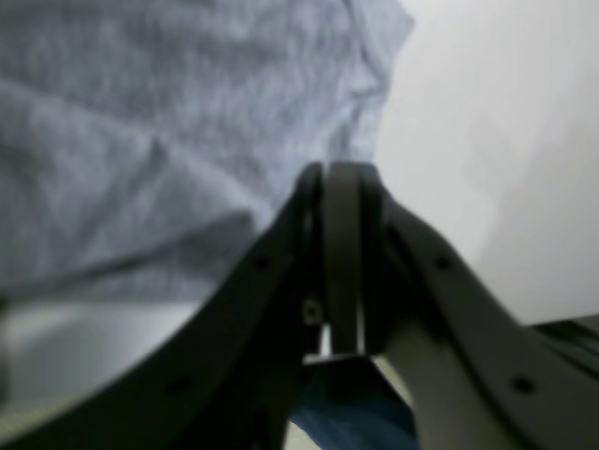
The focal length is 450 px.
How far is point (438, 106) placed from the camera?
20.9 centimetres

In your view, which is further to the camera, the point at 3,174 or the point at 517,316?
the point at 517,316

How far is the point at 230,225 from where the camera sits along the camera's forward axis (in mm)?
188

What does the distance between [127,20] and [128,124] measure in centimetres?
3.5

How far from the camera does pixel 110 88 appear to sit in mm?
164

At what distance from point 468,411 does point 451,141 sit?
0.179 meters

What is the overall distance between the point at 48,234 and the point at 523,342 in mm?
161

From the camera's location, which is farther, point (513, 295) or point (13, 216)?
point (513, 295)

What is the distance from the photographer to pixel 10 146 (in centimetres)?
15.9

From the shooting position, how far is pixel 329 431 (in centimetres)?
73.9

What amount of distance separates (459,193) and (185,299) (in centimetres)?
14.3

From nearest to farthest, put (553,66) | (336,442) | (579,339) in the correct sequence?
(553,66) → (579,339) → (336,442)

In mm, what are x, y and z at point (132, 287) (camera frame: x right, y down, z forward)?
(-64, 24, 182)

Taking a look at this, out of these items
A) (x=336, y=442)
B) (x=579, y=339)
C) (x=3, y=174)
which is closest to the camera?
(x=3, y=174)

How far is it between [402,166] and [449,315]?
0.151 meters

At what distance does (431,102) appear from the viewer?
0.681 feet

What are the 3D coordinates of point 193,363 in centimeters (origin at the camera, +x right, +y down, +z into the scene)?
(-1.4, 1.9, 6.3)

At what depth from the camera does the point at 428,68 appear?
202 millimetres

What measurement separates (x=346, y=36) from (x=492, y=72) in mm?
82

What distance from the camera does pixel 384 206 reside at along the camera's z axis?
9.8 centimetres

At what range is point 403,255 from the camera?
0.088m

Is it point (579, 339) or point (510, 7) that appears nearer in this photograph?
point (510, 7)

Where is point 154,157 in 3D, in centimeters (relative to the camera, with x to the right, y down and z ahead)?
(-5.3, -2.5, 17.4)
